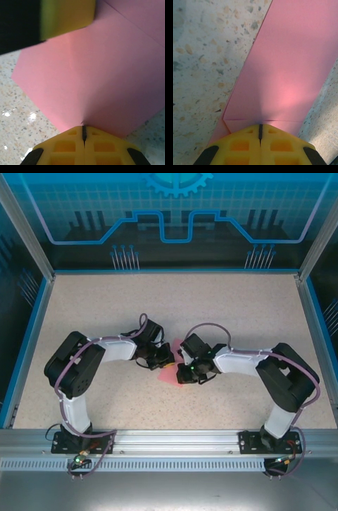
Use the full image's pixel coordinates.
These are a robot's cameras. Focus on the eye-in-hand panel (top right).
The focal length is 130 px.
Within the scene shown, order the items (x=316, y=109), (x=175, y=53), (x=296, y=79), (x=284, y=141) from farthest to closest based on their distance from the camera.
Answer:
(x=316, y=109) → (x=296, y=79) → (x=284, y=141) → (x=175, y=53)

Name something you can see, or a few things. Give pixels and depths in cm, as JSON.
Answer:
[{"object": "speckled table", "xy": [190, 68], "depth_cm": 5.2}]

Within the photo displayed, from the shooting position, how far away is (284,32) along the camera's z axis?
0.240 feet

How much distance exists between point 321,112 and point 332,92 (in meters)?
0.028

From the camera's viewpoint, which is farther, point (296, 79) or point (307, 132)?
point (307, 132)

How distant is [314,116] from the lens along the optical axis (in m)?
0.153

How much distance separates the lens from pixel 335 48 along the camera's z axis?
0.383 feet

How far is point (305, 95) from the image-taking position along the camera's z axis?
4.60 inches

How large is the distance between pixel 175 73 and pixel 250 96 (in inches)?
1.58

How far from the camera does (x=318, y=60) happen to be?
4.25 inches

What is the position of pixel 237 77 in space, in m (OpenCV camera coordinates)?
(-0.009, -0.002, 0.066)

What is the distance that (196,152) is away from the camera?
69mm

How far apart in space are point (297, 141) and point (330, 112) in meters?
0.143

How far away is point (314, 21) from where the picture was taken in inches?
3.35

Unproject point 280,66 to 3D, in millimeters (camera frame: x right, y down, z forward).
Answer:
(15, -10, 82)

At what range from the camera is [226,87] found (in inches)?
2.55

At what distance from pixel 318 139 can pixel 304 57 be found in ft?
0.534

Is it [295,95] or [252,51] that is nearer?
[252,51]
